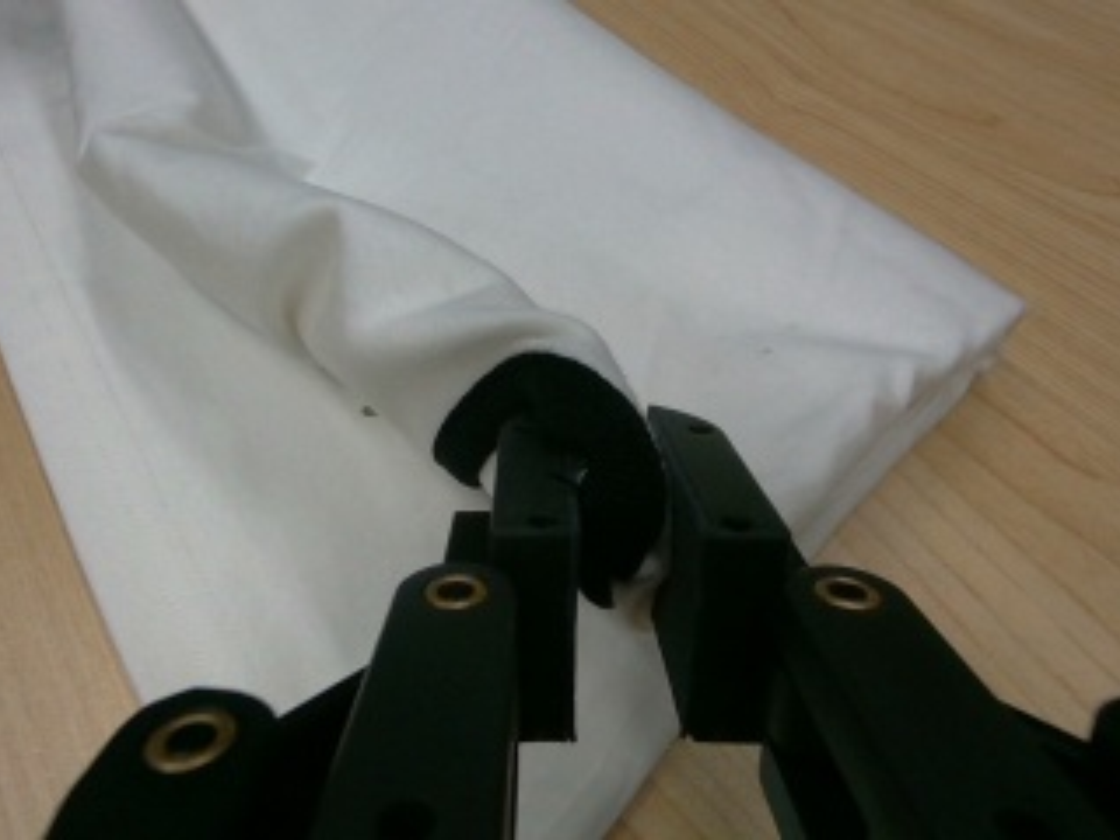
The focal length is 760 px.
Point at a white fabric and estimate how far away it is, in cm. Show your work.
Pixel: (341, 145)
Endpoints: (17, 381), (785, 154)
Apparent span = sqrt((785 - 17)^2 + (381 - 154)^2) = 801 px
Actual span: about 20.0 cm
Depth = focal length * actual span / apparent span = 760 * 20.0 / 801 = 19.0 cm
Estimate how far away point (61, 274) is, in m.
0.204
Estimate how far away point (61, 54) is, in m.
0.272
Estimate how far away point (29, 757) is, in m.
0.132
